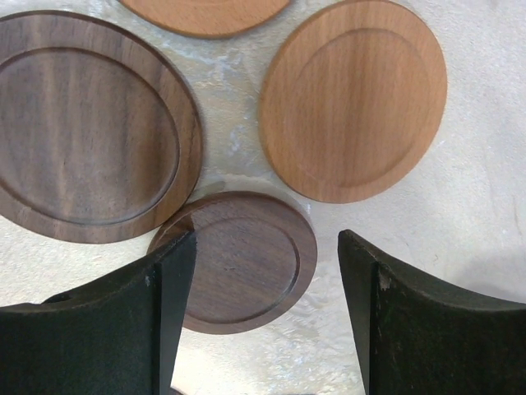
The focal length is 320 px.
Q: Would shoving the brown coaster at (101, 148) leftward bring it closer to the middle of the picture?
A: no
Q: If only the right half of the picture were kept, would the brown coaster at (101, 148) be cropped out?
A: yes
